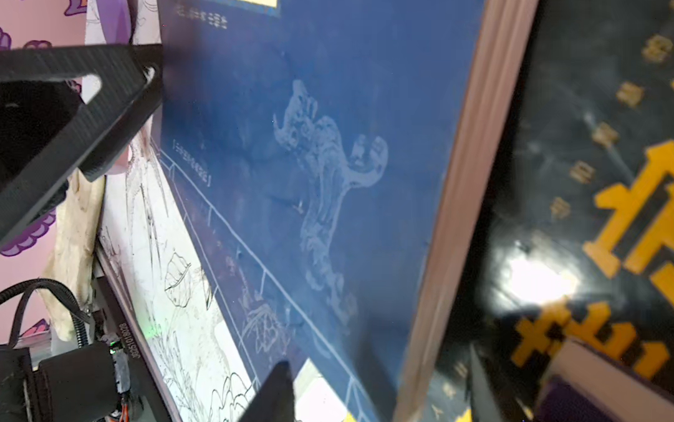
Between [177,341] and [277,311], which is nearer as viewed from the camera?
[277,311]

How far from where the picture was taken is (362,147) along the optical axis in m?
0.100

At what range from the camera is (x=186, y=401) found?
371 millimetres

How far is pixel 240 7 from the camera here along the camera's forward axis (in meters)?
0.137

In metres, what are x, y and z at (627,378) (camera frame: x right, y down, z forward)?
(0.054, 0.029, 0.078)

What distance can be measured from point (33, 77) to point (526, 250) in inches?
6.56

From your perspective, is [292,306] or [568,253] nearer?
[568,253]

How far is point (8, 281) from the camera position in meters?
0.681

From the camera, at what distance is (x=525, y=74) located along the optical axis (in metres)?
0.078

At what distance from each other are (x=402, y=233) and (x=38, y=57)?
14.2 centimetres

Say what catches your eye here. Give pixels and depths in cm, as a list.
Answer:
- top navy book (331, 72): 10.5 cm

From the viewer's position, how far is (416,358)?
10.2cm

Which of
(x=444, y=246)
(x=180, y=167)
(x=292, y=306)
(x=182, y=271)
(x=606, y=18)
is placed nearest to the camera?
(x=606, y=18)

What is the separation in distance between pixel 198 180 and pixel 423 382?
12.7cm

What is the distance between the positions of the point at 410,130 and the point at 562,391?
5.7 cm

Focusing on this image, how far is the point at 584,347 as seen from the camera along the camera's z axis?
84 mm

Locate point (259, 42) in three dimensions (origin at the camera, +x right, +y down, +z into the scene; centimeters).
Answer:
(-2.4, -5.0, 13.1)

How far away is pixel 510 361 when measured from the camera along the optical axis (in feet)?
0.327
